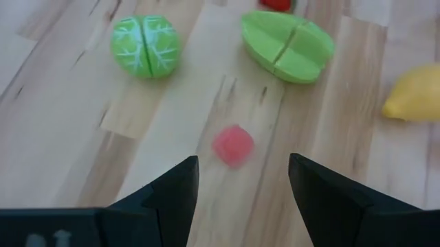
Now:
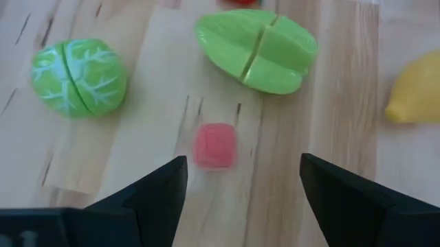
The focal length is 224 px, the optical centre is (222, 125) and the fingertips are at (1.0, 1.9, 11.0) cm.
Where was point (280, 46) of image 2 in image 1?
[307, 43]
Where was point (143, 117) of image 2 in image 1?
[186, 86]
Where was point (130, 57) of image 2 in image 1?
[183, 37]
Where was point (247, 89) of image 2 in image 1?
[273, 77]
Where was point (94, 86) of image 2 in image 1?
[160, 51]
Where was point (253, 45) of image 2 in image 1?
[286, 39]
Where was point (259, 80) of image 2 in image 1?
[287, 67]
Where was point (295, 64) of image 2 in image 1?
[317, 58]
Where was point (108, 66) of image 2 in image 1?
[172, 38]
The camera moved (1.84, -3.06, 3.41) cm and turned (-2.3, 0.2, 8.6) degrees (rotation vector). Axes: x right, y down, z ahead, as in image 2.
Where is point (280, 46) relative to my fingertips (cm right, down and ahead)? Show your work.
Same point in image 1: (307, 43)
Lens distortion: small
With the camera's turn undone = (307, 43) rotated by (2.3, -0.2, -8.6) degrees = (293, 21)
Parallax in y = 21 − 46 = -25 px
Pixels from centre = 21 − 125 = -104 px
Depth = (focal length × move down − pixels from centre × move ahead) / parallax = (224 × (-3.06) − (-104) × 3.41) / (-25) = (-685.44 − (-354.64)) / (-25) = -330.8 / (-25) = 13.2 cm
Right of the camera = (x − centre x) × depth / focal length = (280 − 222) × 13.2 / 224 = 3.4 cm
Down from the camera = (y − centre y) × depth / focal length = (46 − 125) × 13.2 / 224 = -4.7 cm
Offset = (right, down, depth) − fingertips = (3.4, -4.7, 13.2) − (1.0, 1.9, 11.0) = (2.4, -6.6, 2.2) cm
If I closed now, would that point be between the fingertips? no
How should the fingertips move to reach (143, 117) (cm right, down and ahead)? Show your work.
Same point in image 1: (186, 86)
Lens distortion: small
With the camera's turn undone = (186, 86) rotated by (2.3, -0.2, -8.6) degrees = (179, 83)
Parallax in x = 179 − 143 = 36 px
Pixels from centre = 179 − 222 = -43 px
Depth = (focal length × move right − pixels from centre × move ahead) / parallax = (224 × 1.84 − (-43) × 3.41) / 36 = (412.16 − (-146.63)) / 36 = 558.79 / 36 = 15.5 cm
Right of the camera = (x − centre x) × depth / focal length = (143 − 222) × 15.5 / 224 = -5.5 cm
Down from the camera = (y − centre y) × depth / focal length = (117 − 125) × 15.5 / 224 = -0.6 cm
Offset = (right, down, depth) − fingertips = (-5.5, -0.6, 15.5) − (1.0, 1.9, 11.0) = (-6.5, -2.5, 4.5) cm
If I closed now, would that point be between the fingertips? no
